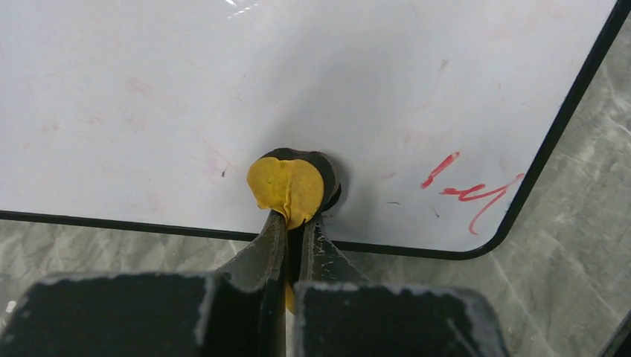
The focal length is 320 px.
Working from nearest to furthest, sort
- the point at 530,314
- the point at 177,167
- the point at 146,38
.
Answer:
the point at 146,38 → the point at 177,167 → the point at 530,314

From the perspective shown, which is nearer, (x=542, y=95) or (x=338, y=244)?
(x=542, y=95)

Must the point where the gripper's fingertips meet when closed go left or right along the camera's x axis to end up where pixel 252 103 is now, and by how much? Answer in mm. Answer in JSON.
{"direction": "left", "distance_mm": 19}

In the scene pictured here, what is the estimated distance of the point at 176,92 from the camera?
124 mm

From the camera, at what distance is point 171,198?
15.2cm

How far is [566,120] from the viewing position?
0.130m

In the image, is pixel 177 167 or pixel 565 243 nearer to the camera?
pixel 177 167

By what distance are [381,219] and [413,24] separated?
88 mm

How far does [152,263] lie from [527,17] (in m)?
0.217

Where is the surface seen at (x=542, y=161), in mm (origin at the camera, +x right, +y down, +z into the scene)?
(100, -8, 140)

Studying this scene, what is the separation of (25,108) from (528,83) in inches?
7.90

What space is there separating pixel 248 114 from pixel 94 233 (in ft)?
0.465

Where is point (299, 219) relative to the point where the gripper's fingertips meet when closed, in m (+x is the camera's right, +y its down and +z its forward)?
(0.000, -0.003, -0.030)

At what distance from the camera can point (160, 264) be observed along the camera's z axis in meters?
0.190

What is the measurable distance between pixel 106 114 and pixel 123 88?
0.59 inches

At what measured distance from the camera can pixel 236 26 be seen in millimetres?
118

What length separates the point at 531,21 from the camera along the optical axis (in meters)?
0.112

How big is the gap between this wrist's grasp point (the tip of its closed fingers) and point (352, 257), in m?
0.047

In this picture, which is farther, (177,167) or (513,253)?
(513,253)

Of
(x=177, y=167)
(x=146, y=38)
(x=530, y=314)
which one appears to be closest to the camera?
(x=146, y=38)

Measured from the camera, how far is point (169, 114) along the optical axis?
0.423 feet

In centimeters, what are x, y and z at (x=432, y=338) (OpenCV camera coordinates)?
(1.1, 1.5, 3.0)

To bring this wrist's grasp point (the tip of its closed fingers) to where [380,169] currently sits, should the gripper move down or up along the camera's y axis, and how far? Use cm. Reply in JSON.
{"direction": "up", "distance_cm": 2.2}

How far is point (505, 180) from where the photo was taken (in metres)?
0.144

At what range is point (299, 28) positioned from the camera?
4.63 inches

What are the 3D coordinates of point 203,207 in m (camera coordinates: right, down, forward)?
(-0.054, 0.013, 0.157)

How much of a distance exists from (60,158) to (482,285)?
21.4 cm
